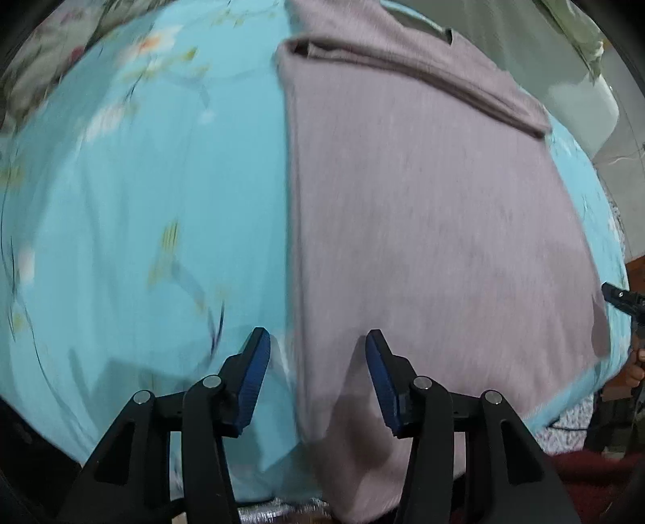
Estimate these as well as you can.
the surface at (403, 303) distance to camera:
5.3 in
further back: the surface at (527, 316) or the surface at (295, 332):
The surface at (527, 316)
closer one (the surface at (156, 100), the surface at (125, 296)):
The surface at (125, 296)
